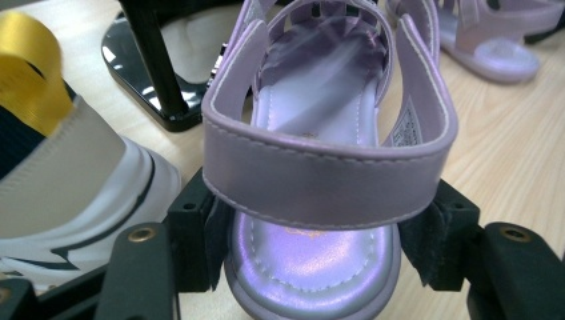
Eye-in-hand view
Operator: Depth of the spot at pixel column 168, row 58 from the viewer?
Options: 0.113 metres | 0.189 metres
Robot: 0.189 metres
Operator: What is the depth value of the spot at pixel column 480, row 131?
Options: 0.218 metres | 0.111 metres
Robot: 0.218 metres
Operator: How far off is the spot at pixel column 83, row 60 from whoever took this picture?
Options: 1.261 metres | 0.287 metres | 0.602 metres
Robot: 0.287 metres
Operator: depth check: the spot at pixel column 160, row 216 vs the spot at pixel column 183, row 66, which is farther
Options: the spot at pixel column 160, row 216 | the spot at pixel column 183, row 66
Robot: the spot at pixel column 183, row 66
